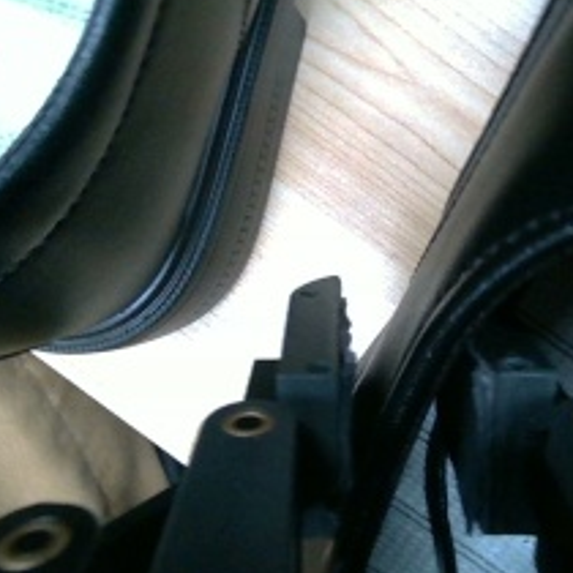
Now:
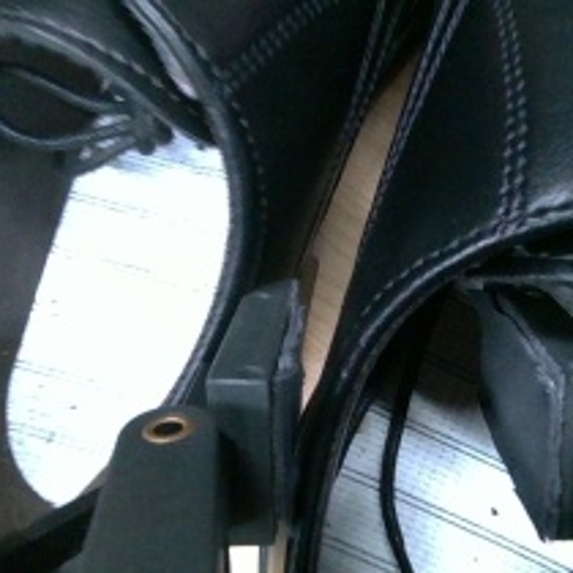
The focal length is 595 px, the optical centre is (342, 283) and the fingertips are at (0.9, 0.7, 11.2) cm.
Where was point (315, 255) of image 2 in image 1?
[299, 9]
